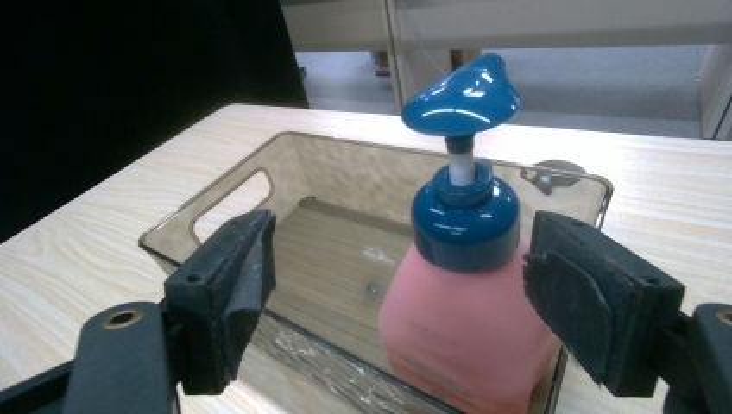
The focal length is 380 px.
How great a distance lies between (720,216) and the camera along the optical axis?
0.265 meters

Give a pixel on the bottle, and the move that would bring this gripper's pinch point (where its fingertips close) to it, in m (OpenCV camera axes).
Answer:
(465, 318), offset (0.026, 0.033, 0.019)

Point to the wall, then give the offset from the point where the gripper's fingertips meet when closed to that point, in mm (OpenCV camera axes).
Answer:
[537,23], offset (615, -672, 1237)

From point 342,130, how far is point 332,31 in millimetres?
1499

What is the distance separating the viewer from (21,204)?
825mm

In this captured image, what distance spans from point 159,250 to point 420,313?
0.667 ft

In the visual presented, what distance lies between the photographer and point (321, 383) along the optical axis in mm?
222

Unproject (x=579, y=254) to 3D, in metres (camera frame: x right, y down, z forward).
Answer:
(0.045, 0.010, 0.079)

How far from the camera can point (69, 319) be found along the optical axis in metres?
0.320

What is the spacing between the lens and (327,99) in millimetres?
2300

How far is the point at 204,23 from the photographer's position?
1.263 m

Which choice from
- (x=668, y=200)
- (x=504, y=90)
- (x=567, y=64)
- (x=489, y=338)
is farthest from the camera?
(x=567, y=64)

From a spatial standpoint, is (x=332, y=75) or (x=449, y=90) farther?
(x=332, y=75)

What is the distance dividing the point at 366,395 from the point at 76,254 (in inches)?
14.70

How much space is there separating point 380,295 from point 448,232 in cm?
16.2

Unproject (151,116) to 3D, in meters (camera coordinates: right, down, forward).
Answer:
(-0.641, -0.271, 1.115)

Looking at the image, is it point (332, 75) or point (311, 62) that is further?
point (311, 62)

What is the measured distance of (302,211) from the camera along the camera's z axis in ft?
1.208

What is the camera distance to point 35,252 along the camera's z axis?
1.354ft
